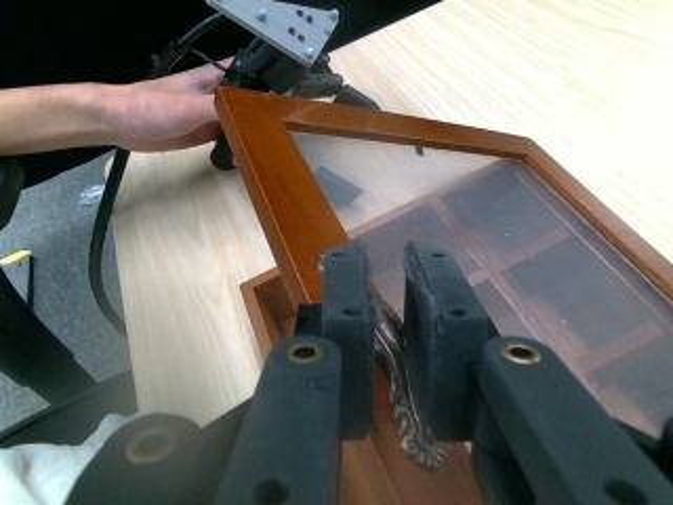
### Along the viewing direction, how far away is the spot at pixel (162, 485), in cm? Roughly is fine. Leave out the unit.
5

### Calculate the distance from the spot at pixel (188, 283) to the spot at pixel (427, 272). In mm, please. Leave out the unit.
297

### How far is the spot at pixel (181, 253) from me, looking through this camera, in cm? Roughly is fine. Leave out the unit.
38

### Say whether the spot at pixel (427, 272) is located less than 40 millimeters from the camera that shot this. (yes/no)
No

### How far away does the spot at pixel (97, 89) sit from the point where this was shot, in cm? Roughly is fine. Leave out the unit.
34

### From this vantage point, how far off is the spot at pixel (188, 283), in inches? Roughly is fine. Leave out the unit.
14

